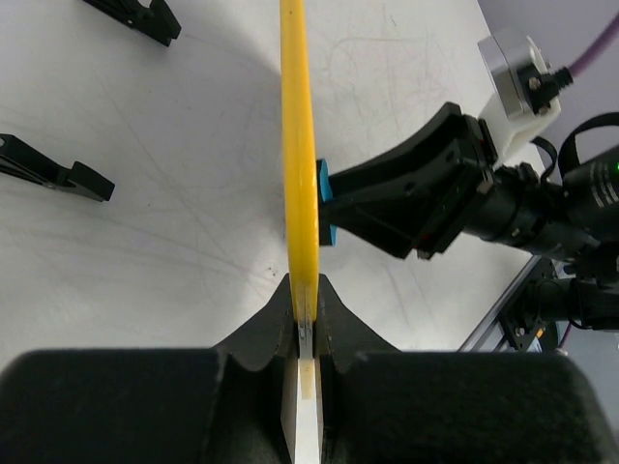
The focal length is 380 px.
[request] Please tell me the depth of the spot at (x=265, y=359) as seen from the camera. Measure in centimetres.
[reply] approx. 7.1 cm
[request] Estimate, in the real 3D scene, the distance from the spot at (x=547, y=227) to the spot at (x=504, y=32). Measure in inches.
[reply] approx. 5.2 in
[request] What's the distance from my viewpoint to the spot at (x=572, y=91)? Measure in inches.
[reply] approx. 27.5 in
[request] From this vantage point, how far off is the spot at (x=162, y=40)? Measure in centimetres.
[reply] approx. 30.7 cm
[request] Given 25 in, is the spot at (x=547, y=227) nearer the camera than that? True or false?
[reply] true
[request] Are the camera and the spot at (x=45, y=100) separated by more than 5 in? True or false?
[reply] true
